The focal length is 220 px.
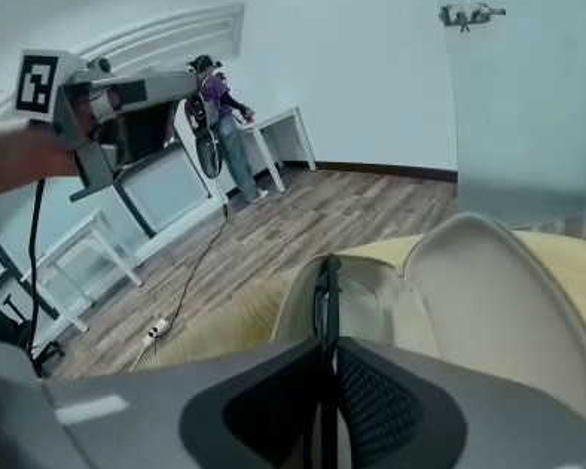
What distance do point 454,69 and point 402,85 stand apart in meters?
0.83

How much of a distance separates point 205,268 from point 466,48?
200.3cm

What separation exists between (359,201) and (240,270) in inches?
39.10

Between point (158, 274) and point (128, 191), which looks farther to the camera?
point (128, 191)

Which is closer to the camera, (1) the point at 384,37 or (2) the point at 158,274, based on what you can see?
(1) the point at 384,37

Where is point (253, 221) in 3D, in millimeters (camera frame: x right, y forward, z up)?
(-363, 2075, 122)

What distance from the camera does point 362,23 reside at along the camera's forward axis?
1130 millimetres

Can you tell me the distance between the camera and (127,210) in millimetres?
2457

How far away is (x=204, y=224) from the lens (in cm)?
254.4

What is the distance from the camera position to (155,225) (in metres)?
2.72

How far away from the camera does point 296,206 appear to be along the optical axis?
197.6cm

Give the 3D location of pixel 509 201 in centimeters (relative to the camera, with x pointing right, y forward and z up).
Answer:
(102.6, 77.6, 15.6)

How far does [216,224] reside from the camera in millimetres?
2390

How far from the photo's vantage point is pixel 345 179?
2019 millimetres

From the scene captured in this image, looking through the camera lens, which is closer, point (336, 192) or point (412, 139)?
point (412, 139)

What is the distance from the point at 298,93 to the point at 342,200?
122.9 centimetres

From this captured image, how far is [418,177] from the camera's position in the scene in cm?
156.2
